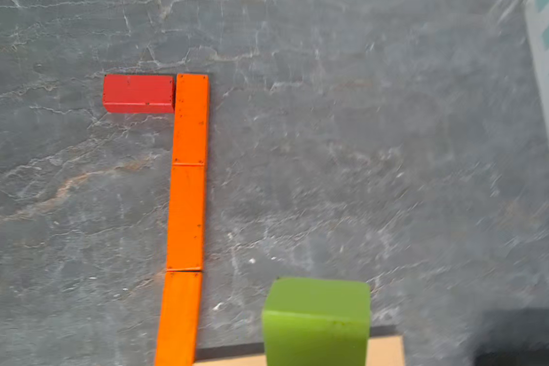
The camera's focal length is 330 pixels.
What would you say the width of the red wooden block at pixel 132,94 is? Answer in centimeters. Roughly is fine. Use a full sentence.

For the red wooden block at pixel 132,94, the width is 3 centimeters.

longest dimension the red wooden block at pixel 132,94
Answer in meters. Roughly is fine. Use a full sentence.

Based on the photo, the length of the red wooden block at pixel 132,94 is estimated at 0.06 meters.

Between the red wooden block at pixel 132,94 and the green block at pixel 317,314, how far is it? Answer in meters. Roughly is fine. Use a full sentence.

The straight-line distance between the green block at pixel 317,314 and the red wooden block at pixel 132,94 is 0.32 meters.

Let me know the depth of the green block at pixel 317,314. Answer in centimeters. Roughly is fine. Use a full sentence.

The green block at pixel 317,314 sits 8 centimeters from the camera.

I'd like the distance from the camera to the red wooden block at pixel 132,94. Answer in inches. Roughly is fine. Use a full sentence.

In camera coordinates, the red wooden block at pixel 132,94 has a depth of 12 inches.

